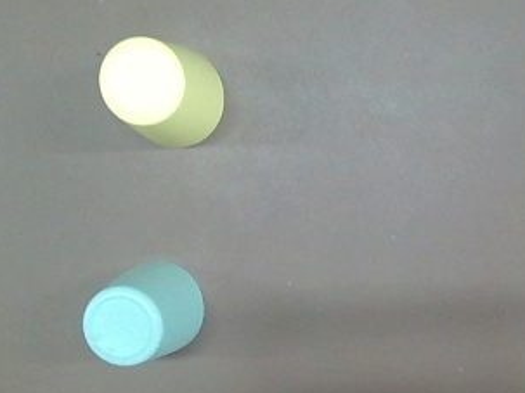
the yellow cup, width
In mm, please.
95mm

